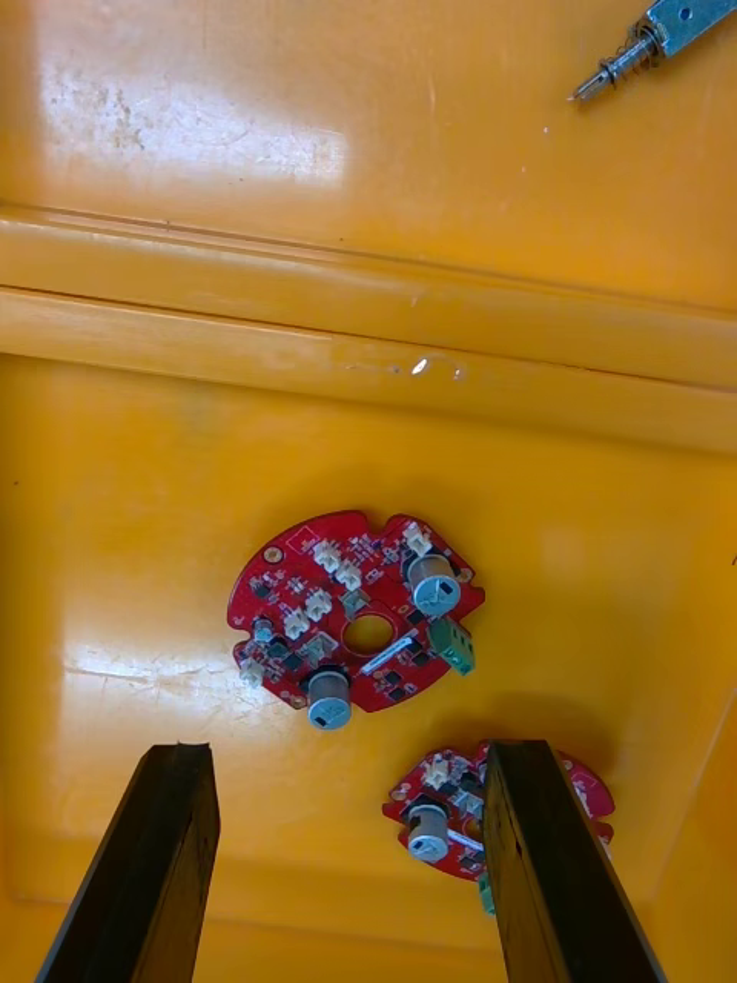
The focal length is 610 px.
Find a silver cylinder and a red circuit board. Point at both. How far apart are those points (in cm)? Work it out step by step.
Silver cylinder: at (329, 698), depth ≈ 22.1 cm
Red circuit board: at (284, 575), depth ≈ 21.4 cm
Gap in the image plane ≈ 4.9 cm
Depth gap = 22.1 − 21.4 = 0.7 cm
Straight-line distance = √(gap in the image plane² + depth gap²) = √(4.9² + 0.7²) = 4.9 cm
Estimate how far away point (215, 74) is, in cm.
18.0
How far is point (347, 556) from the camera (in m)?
0.212
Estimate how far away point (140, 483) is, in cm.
21.9
